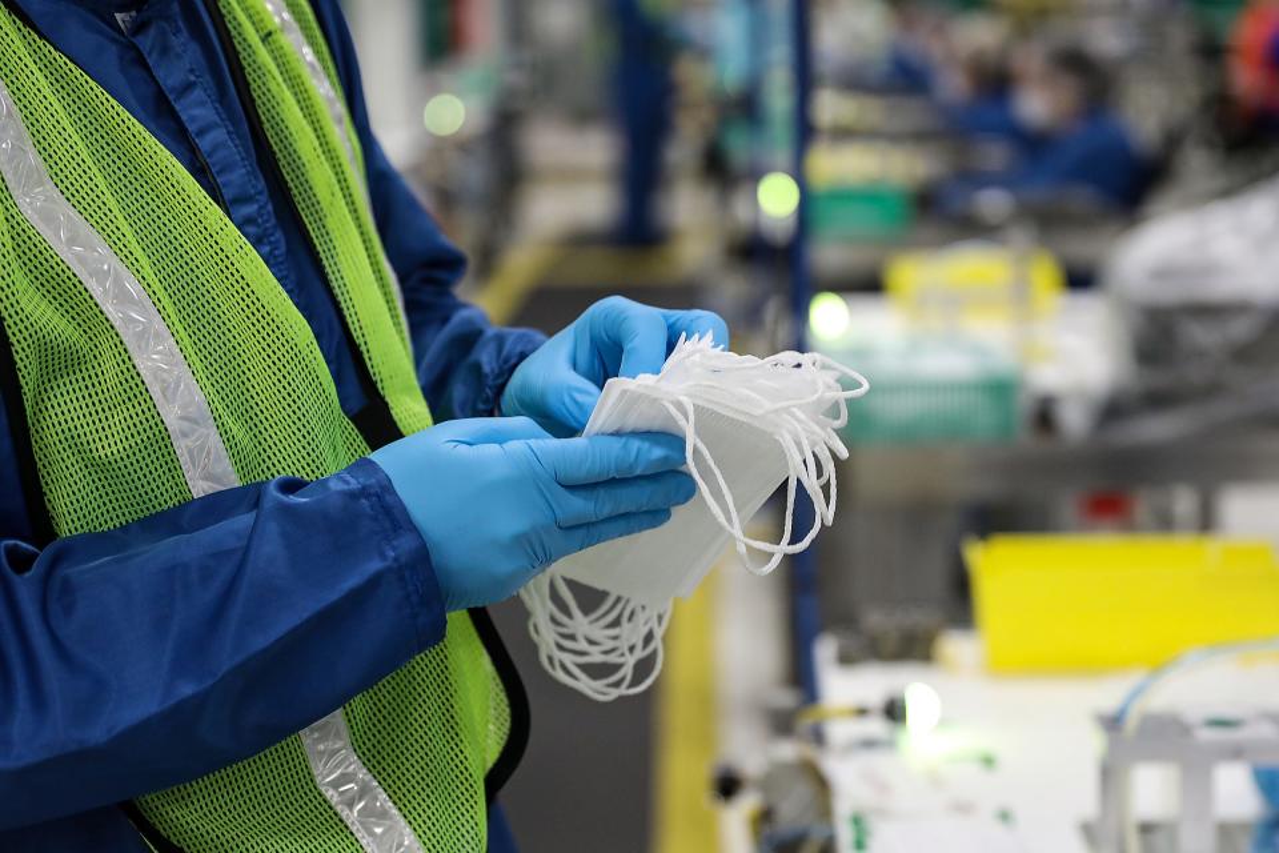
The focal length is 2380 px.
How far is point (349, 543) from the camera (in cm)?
251.5
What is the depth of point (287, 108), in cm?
268.9
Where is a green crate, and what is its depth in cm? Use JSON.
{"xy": [934, 395], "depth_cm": 431.7}
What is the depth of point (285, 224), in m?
2.689
